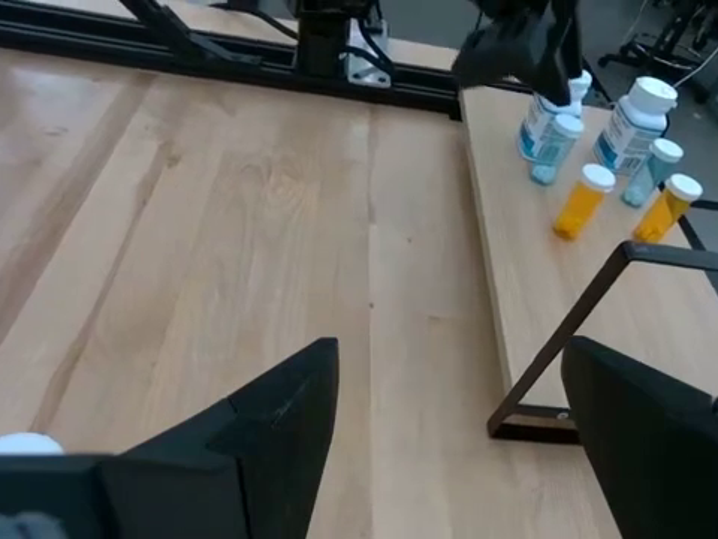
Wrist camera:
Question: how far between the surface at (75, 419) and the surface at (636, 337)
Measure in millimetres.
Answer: around 368 mm

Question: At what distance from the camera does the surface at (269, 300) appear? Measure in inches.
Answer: around 14.6 in

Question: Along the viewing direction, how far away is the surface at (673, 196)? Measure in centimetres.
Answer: around 36.0 cm

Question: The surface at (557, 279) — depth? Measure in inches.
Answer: around 14.1 in

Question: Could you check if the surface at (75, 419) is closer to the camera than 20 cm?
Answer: no

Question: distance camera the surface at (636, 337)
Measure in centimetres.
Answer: around 33.0 cm

